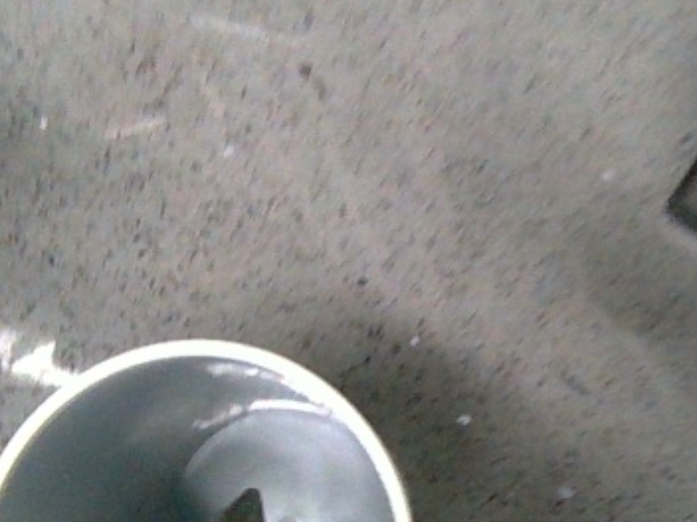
Hey, if someone wanted to slide the cup so it lines up with the gripper, would they push it right or left in the photo? -> right
Moving forward 0.03m, would the gripper's fingertips go farther than the cup? True or false? -> False
